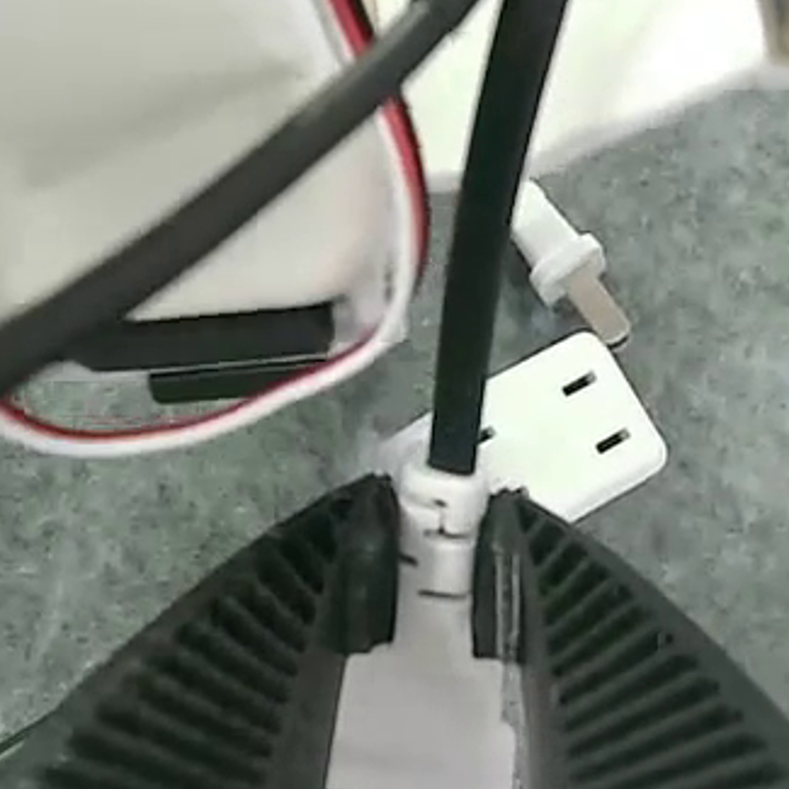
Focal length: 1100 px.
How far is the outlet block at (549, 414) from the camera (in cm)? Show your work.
Actual size ~ 3.2 cm
Opposite edges: (520, 361), (600, 506)
Size in the image = sqrt((600 - 520)**2 + (506 - 361)**2) = 166 px
Distance = focal length * actual size / size in the image = 1100 * 3.2 / 166 = 21.2 cm
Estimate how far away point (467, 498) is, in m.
0.129
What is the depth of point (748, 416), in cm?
23.0
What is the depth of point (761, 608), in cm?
22.1
